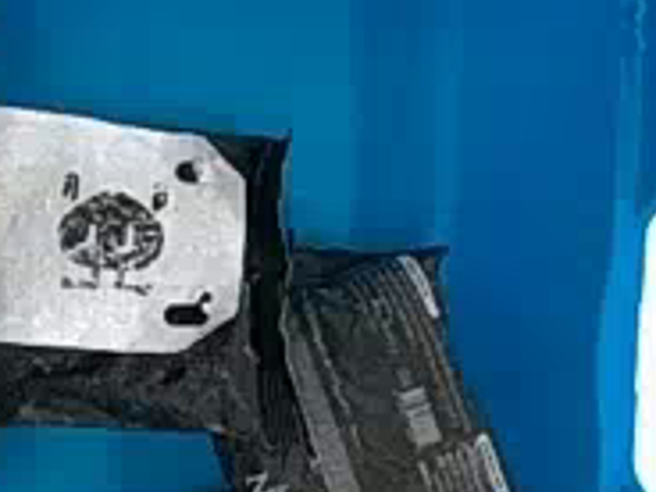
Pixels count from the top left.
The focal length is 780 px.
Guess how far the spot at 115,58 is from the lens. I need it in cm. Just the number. 22.1
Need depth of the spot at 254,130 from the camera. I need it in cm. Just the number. 24.2
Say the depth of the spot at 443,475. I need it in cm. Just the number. 20.1
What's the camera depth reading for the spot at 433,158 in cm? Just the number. 26.8
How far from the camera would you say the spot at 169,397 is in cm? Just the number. 18.5
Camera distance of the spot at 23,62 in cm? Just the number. 20.9
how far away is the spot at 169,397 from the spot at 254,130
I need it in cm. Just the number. 9.4
